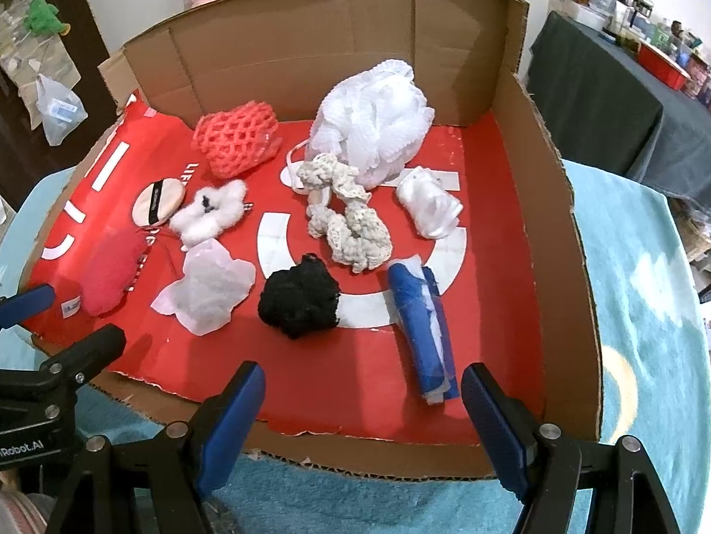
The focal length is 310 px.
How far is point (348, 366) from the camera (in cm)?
15.8
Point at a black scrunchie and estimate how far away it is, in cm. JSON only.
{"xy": [299, 297], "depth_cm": 14.6}
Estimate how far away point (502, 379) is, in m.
0.144
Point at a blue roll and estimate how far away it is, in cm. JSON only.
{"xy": [424, 335], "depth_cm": 14.5}
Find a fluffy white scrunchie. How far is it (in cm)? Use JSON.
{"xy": [211, 212], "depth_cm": 18.7}
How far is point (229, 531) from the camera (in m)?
0.117
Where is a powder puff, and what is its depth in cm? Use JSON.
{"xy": [157, 201], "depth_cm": 21.5}
